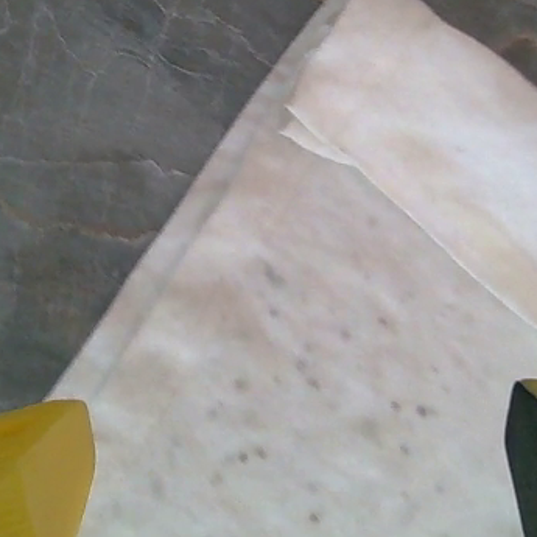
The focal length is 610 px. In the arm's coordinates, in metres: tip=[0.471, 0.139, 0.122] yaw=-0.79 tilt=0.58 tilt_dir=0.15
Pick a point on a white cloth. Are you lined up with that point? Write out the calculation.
White cloth: at (407, 238)
Where the gripper would land: (182, 301)
Error right in the image ≈ 0.078 m
Error up in the image ≈ 0.017 m
Image right, in the arm's axes = (cos(yaw), sin(yaw)) = (cos(-0.79), sin(-0.79)) = (0.704, -0.710)
Image up, in the arm's axes = (-sin(yaw), cos(yaw)) = (0.710, 0.704)
Move = error right · image right + error up · image up = 0.078 · (0.704, -0.710) + 0.017 · (0.710, 0.704) = (0.067, -0.043) m
Goal = tip + move = (0.471, 0.139) + (0.067, -0.043) = (0.538, 0.096) m
Distance to move = √(0.067² + (-0.043)²) = 0.080 m
Lined up (within 0.02 m)? 0.080 ≥ 0.02, so no
